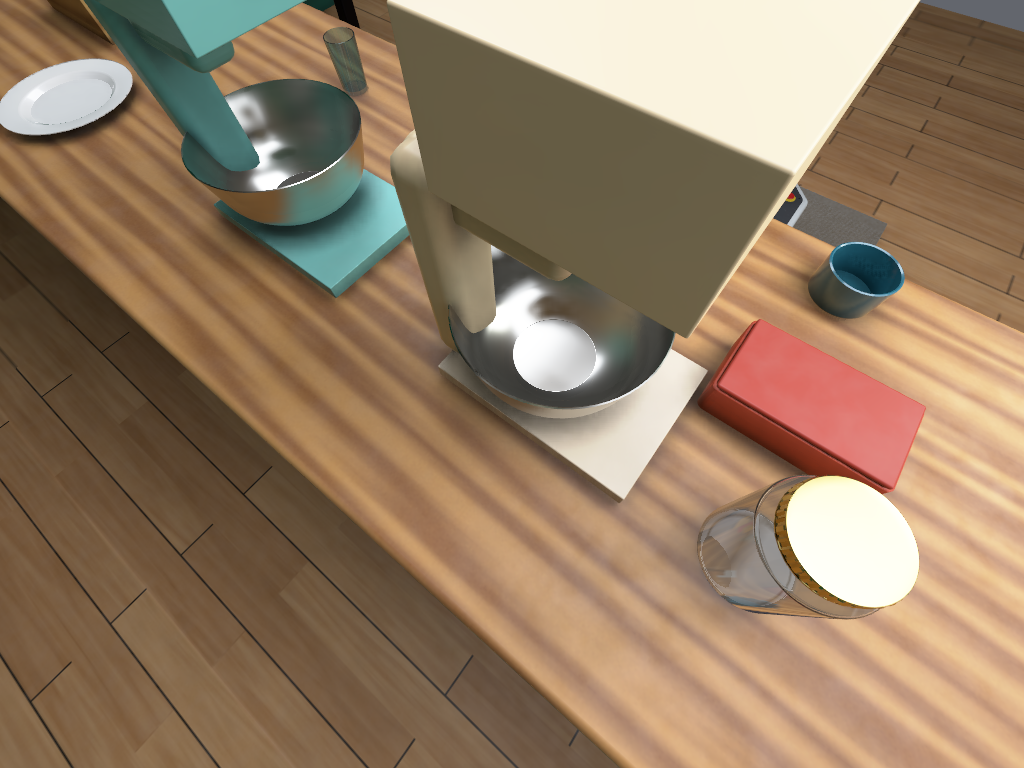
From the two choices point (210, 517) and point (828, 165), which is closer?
point (210, 517)

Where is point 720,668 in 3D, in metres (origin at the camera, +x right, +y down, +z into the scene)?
(0.222, 0.304, 0.465)

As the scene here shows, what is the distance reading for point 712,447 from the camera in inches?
22.53

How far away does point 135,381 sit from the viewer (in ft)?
5.410

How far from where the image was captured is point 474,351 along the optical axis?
0.557 metres

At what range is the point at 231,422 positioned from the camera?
1.569 meters

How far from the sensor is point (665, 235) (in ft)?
0.734

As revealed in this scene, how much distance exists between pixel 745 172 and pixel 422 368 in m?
0.511

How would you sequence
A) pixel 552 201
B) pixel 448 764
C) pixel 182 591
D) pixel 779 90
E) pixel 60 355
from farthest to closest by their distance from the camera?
pixel 60 355, pixel 182 591, pixel 448 764, pixel 552 201, pixel 779 90

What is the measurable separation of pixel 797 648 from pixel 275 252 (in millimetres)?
894

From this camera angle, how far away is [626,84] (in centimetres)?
19.1

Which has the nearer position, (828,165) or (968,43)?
(828,165)

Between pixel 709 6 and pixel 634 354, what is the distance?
0.379m

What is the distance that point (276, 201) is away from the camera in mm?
610

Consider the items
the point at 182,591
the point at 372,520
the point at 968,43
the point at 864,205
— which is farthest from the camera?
the point at 968,43

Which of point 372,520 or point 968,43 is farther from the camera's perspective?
point 968,43

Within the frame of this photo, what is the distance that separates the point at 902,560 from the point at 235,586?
62.68 inches

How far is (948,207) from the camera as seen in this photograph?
197.4cm

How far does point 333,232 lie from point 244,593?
3.909 ft

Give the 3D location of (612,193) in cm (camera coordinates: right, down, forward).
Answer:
(5.2, -9.8, 22.5)

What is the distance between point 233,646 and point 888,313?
1.734 metres

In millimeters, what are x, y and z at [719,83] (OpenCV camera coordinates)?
(90, -131, 190)

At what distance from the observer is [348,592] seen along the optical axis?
4.331 ft
